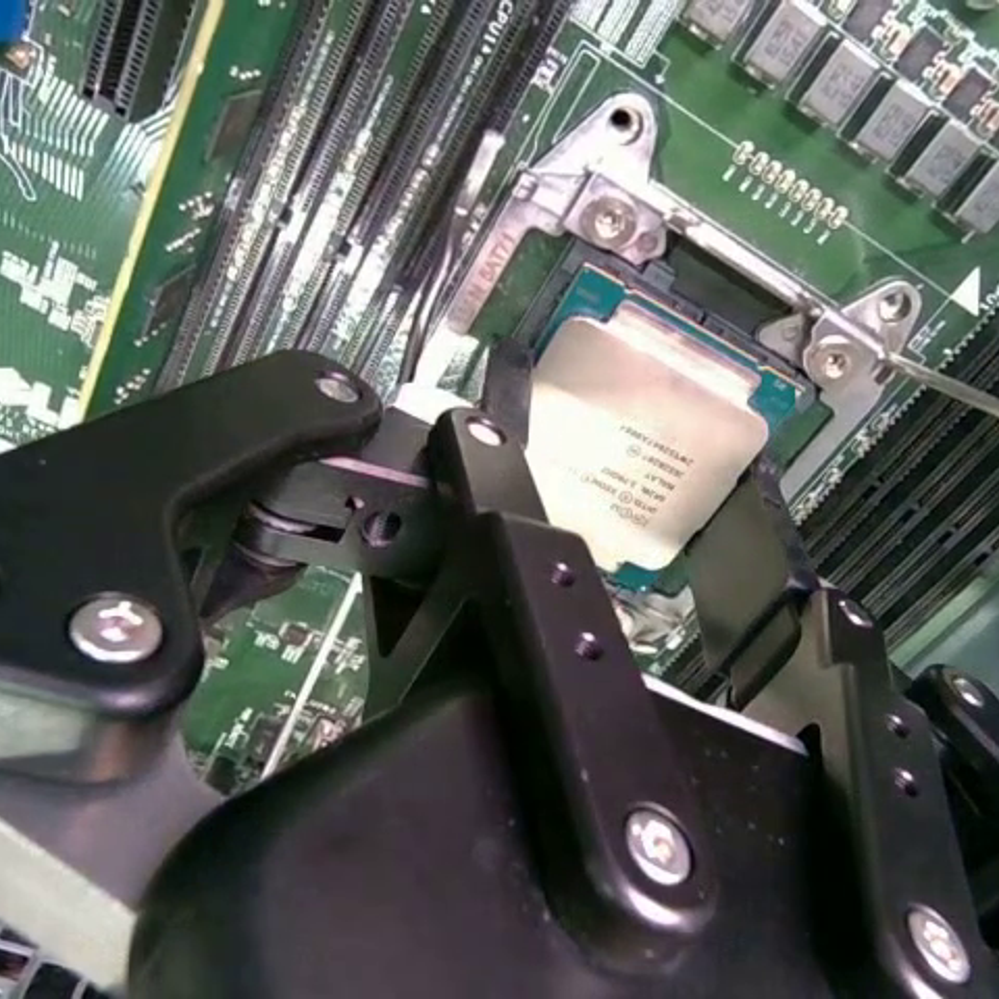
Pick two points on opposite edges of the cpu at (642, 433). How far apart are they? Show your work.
Actual size ≈ 4.3 cm
Edges: (537, 360), (730, 495)
Size in the image = √((730 - 537)² + (495 - 360)²) = 236 px
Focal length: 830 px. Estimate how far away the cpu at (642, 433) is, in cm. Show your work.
Distance from the camera = focal length · actual size / size in the image = 830 · 4.3 / 236 = 15.1 cm
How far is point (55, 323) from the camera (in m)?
0.14
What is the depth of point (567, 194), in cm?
13.2
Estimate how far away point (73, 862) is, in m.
0.06
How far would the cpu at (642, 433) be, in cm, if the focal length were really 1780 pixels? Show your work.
Distance from the camera = focal length · actual size / size in the image = 1780 · 4.3 / 236 = 32.4 cm
